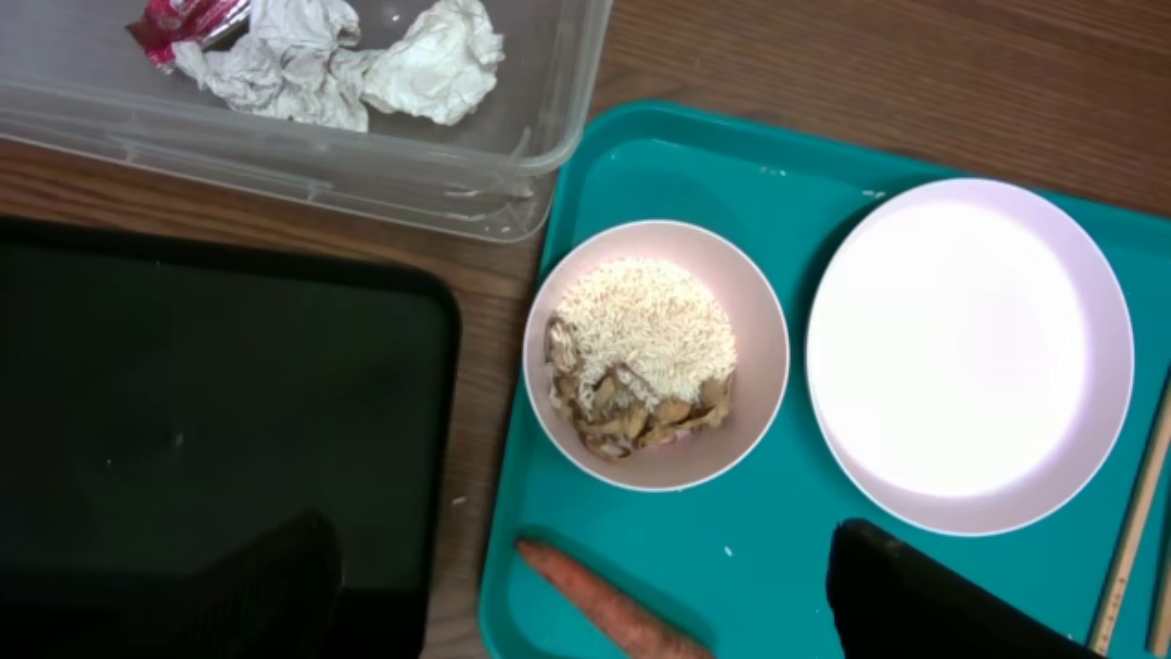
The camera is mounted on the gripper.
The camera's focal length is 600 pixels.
How wide does the hand have to open to take the bowl @ (668, 467)?
Around 12.0 centimetres
If I'm looking through this camera, how far away is the bowl @ (668, 467)?
Around 27.6 centimetres
Teleop here, how wide is the plate @ (970, 350) so I can set the jaws?
Around 18.3 centimetres
